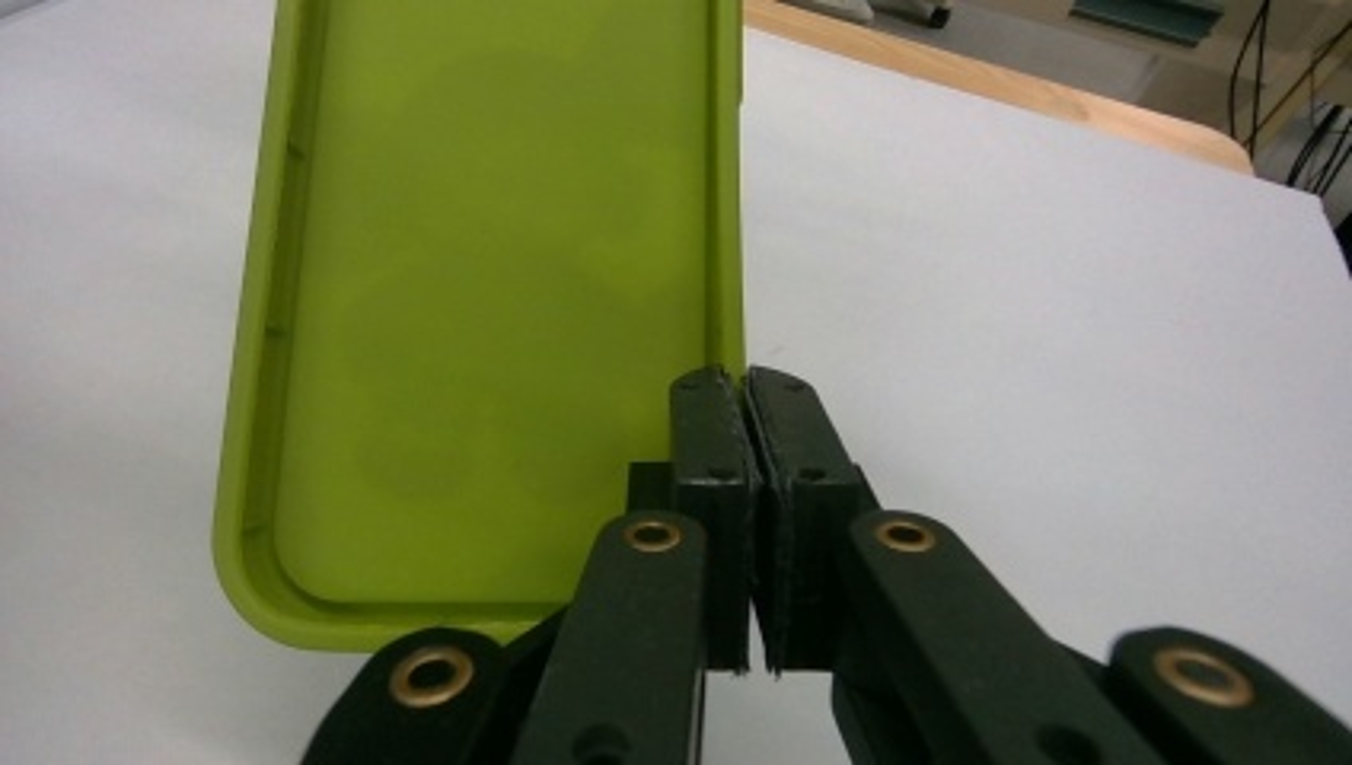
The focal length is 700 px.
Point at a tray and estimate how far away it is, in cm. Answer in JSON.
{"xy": [495, 272], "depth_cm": 10.6}
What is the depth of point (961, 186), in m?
0.300
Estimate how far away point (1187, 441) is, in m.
0.221
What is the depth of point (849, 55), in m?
0.415
